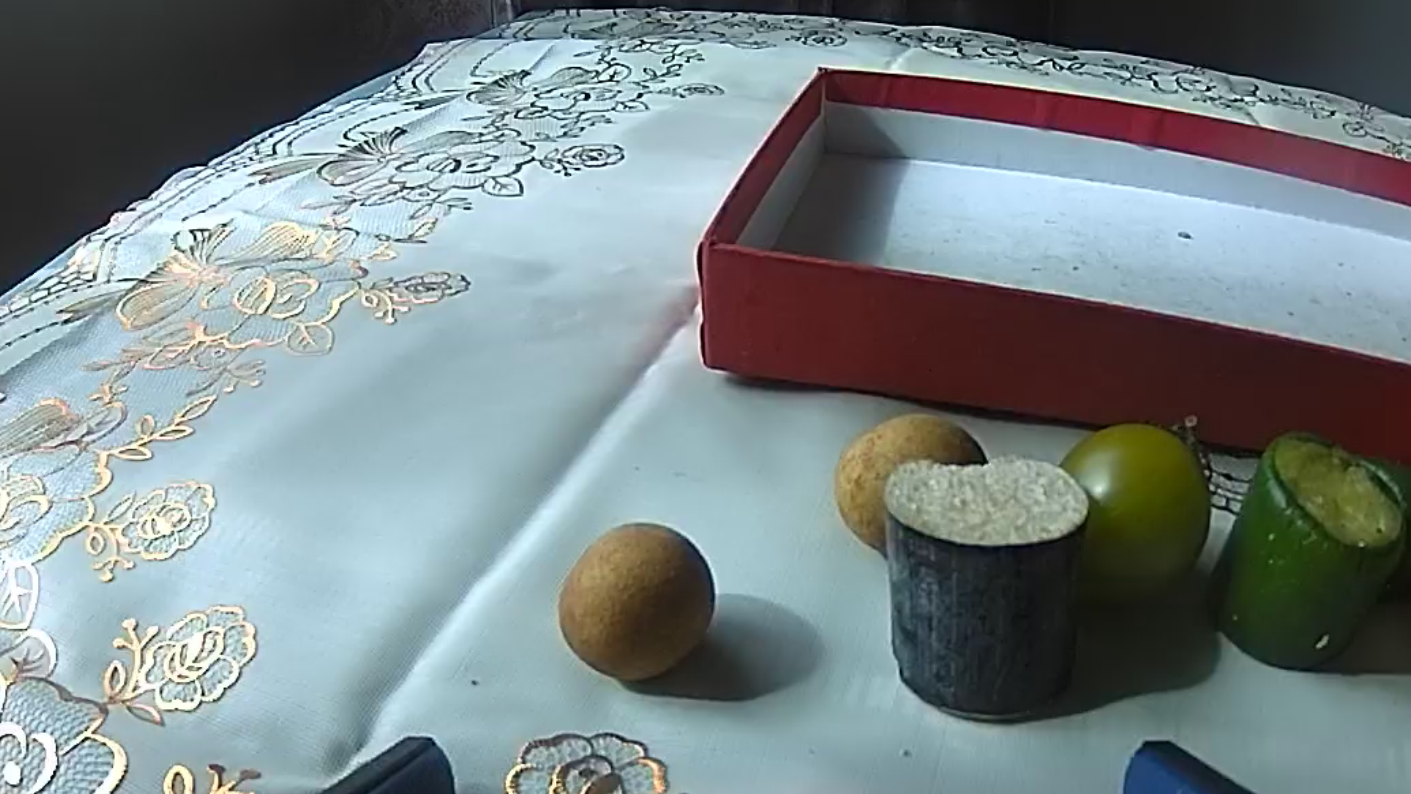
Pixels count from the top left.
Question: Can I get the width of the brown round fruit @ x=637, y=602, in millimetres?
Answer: It's about 27 millimetres across.

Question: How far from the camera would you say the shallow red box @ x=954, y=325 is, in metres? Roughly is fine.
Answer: Approximately 0.23 metres.

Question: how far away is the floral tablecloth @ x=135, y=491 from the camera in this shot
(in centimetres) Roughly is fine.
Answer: 21 centimetres, roughly.

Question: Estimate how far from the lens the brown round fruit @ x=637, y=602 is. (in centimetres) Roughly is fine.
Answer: It's about 16 centimetres away.

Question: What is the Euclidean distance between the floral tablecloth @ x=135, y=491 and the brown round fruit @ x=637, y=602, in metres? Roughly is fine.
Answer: Looks like 0.14 metres.

